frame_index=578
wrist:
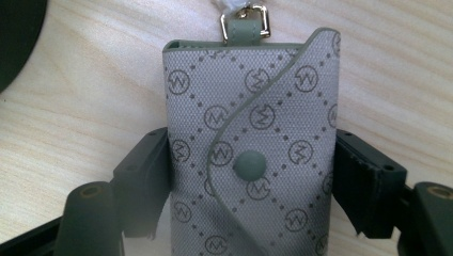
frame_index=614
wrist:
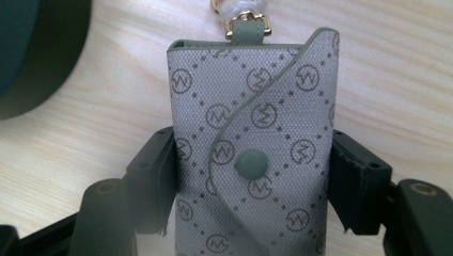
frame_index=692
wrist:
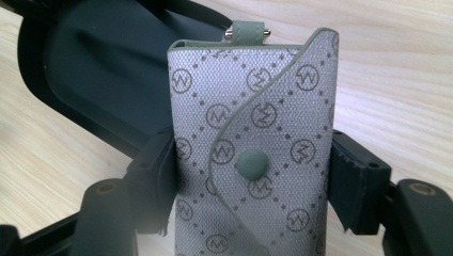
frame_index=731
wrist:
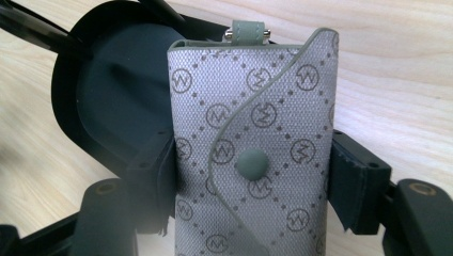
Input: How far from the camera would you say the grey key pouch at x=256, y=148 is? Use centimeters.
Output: 7.7
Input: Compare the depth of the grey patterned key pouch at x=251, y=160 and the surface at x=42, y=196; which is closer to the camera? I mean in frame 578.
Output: grey patterned key pouch at x=251, y=160
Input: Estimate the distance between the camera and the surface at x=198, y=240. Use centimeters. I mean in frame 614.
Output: 8.4
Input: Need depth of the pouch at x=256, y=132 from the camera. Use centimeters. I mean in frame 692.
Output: 7.6
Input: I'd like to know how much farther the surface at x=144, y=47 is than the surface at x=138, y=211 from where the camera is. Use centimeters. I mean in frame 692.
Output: 18.0
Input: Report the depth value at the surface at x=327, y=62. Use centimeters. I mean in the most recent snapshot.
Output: 7.2
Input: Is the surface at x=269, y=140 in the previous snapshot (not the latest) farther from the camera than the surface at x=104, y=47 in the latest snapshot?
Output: No
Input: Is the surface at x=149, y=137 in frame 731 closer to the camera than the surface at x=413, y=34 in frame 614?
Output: No
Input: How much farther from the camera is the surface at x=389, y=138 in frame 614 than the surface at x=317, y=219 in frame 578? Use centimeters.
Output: 4.1
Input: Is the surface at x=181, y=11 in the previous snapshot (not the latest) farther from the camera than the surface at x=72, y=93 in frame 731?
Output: No
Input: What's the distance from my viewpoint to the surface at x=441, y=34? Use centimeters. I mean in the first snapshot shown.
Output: 9.6
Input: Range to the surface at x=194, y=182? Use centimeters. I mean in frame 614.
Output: 8.1
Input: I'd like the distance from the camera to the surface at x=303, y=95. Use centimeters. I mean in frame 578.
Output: 7.5
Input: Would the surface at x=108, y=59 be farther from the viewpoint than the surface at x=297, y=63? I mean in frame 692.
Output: Yes
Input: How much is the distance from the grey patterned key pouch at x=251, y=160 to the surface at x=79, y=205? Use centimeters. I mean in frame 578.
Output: 4.9
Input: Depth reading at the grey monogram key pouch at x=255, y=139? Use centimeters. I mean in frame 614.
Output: 7.6
